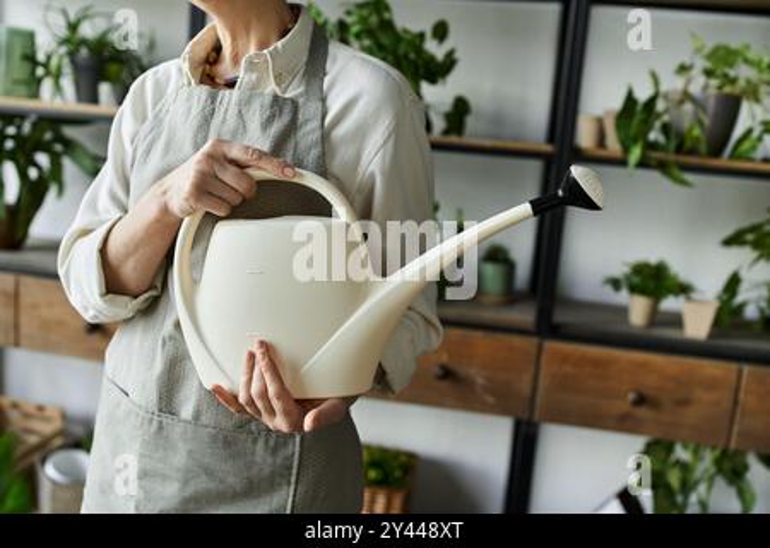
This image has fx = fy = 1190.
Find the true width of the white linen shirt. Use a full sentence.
The estimated width of the white linen shirt is 0.47 m.

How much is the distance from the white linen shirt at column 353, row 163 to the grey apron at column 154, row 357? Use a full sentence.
Between the white linen shirt at column 353, row 163 and the grey apron at column 154, row 357, the distance is 0.39 m.

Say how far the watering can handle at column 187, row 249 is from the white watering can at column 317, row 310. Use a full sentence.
The white watering can at column 317, row 310 lies at a distance from the watering can handle at column 187, row 249 of about 0.17 m.

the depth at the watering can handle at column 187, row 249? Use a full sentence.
From the viewpoint of this photo, the watering can handle at column 187, row 249 is 1.43 m away.

